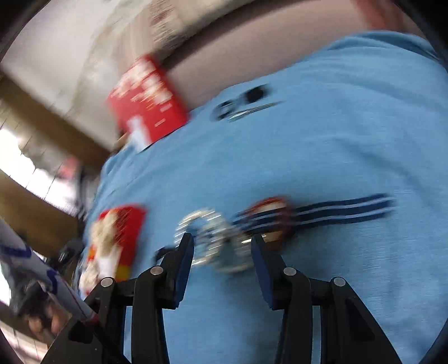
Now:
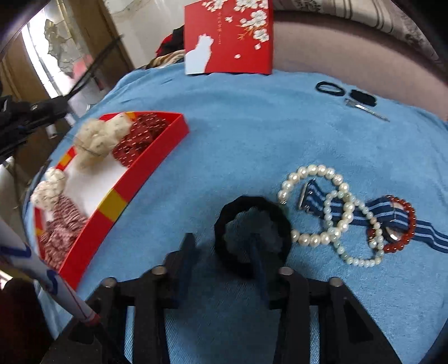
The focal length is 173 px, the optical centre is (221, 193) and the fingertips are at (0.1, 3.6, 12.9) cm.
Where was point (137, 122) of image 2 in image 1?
[119, 216]
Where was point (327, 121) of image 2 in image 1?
[216, 154]
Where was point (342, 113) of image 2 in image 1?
[228, 135]
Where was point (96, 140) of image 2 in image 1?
[103, 236]
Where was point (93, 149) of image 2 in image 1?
[104, 242]
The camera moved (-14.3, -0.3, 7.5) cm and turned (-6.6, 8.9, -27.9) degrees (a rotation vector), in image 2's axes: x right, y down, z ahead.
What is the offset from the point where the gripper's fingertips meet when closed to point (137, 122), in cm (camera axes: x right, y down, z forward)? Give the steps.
Same point in image 1: (119, 216)
Lens distortion: too large to triangulate
Depth by eye ≈ 19.3 cm
Right of the camera ≈ -10.9 cm
Down from the camera ≈ -9.2 cm
From the fingertips = (right, down, depth) − fingertips = (-10.9, -9.2, 19.3) − (0.1, 3.6, 12.9) = (-11.0, -12.8, 6.4) cm
Between the fingers? no
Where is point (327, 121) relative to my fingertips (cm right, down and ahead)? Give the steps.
Same point in image 1: (216, 154)
Lens distortion: too large to triangulate
Depth by eye ≈ 16.5 cm
Right of the camera ≈ 12.7 cm
Down from the camera ≈ -8.6 cm
From the fingertips = (right, down, depth) − fingertips = (12.7, -8.6, 16.5) − (0.1, 3.6, 12.9) = (12.6, -12.2, 3.6) cm
Between the fingers? no
